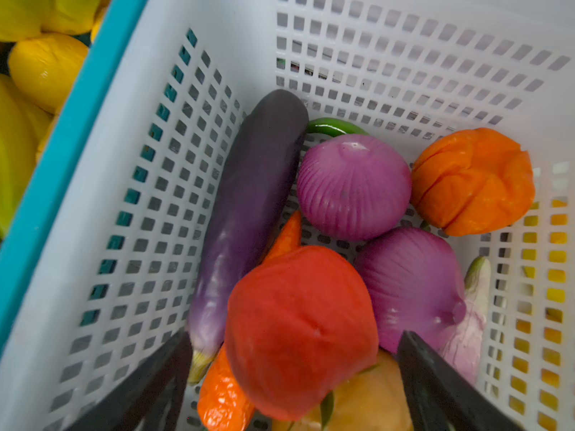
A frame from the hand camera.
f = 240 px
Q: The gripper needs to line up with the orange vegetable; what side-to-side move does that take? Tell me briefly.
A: My estimate is 0.111 metres right.
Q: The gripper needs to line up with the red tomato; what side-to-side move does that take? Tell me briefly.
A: My estimate is 0.004 metres right.
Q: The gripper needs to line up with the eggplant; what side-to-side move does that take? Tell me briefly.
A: My estimate is 0.022 metres left.
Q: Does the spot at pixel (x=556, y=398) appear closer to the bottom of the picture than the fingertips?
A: Yes.
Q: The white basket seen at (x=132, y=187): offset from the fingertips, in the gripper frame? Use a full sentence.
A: Move the gripper 0.072 metres left, 0.045 metres up and 0.042 metres forward.
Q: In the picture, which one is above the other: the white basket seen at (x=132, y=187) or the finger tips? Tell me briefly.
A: The white basket seen at (x=132, y=187) appears above the finger tips in the picture.
